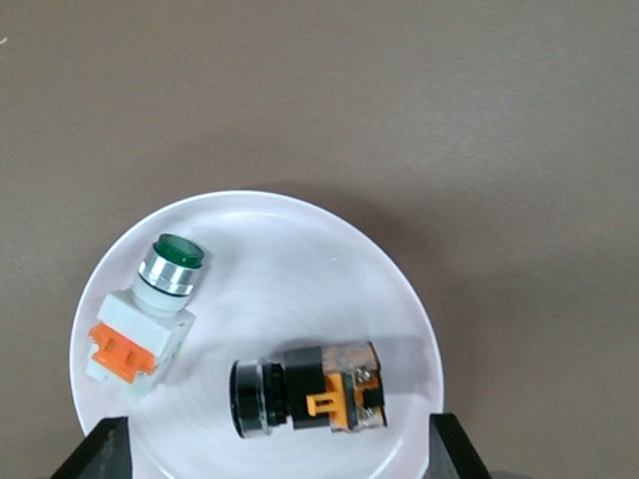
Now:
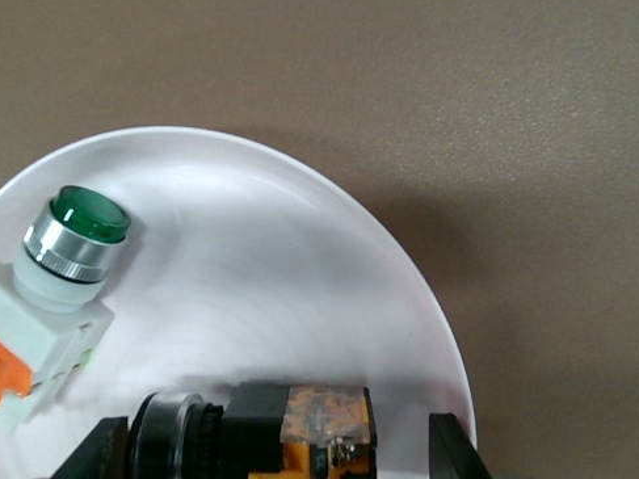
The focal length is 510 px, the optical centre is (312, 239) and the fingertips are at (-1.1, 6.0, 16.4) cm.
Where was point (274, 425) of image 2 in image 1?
[317, 367]
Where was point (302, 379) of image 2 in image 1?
[328, 341]
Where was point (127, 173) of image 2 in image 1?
[196, 221]
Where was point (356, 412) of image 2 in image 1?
[366, 354]
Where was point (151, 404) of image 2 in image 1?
[238, 367]
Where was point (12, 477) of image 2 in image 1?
[142, 429]
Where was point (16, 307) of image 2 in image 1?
[141, 317]
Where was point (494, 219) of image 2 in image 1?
[439, 223]
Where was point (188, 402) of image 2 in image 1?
[260, 363]
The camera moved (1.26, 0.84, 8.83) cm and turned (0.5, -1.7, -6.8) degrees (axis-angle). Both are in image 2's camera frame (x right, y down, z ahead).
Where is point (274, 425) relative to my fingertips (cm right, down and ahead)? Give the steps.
Match in image 1: (317, 367)
Lens distortion: small
Corrected for the turn = (317, 367) rotated by (-0.5, 1.7, 6.8) degrees = (317, 372)
Parallax in y = 372 - 425 = -53 px
Pixels from centre = 372 - 239 = 133 px
Depth = (focal length * move down - pixels from centre * move ahead) / parallax = (510 * 0.84 - 133 * 8.83) / (-53) = (428.4 - 1174.39) / (-53) = -745.99 / (-53) = 14.1 cm
Right of the camera = (x - centre x) * depth / focal length = (274 - 312) * 14.1 / 510 = -1.1 cm
Down from the camera = (y - centre y) * depth / focal length = (425 - 239) * 14.1 / 510 = 5.1 cm
From the fingertips = (right, down, depth) - fingertips = (-1.1, 5.1, 14.1) - (-1.1, 6.0, 16.4) = (0.0, -0.9, -2.3) cm
Is that point where the fingertips would close? maybe
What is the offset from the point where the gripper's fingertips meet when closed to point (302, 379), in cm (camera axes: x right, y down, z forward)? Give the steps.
Match in image 1: (328, 341)
Lens distortion: small
Corrected for the turn = (328, 341) rotated by (-0.5, 1.7, 6.8) degrees = (331, 348)
Parallax in y = 348 - 379 = -31 px
Pixels from centre = 348 - 239 = 109 px
Depth = (focal length * move down - pixels from centre * move ahead) / parallax = (510 * 0.84 - 109 * 8.83) / (-31) = (428.4 - 962.47) / (-31) = -534.07 / (-31) = 17.2 cm
Right of the camera = (x - centre x) * depth / focal length = (302 - 312) * 17.2 / 510 = -0.3 cm
Down from the camera = (y - centre y) * depth / focal length = (379 - 239) * 17.2 / 510 = 4.7 cm
From the fingertips = (right, down, depth) - fingertips = (-0.3, 4.7, 17.2) - (-1.1, 6.0, 16.4) = (0.8, -1.3, 0.8) cm
Is that point where the fingertips would close? maybe
